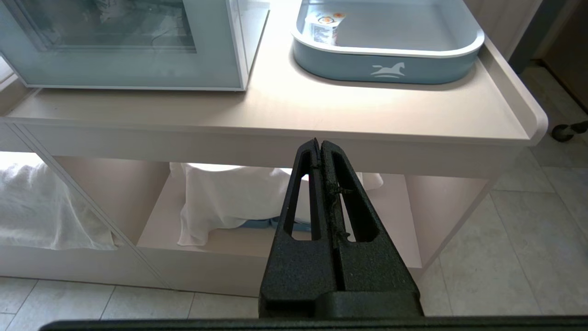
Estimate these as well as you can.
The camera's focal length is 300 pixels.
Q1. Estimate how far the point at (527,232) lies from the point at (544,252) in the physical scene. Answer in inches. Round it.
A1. 4 inches

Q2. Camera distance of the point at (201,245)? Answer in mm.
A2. 872 millimetres

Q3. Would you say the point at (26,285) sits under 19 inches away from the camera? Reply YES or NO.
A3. NO

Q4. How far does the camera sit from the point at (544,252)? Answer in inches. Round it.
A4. 50 inches

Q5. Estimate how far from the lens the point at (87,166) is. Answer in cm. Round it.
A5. 67 centimetres

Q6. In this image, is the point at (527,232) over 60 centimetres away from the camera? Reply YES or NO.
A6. YES

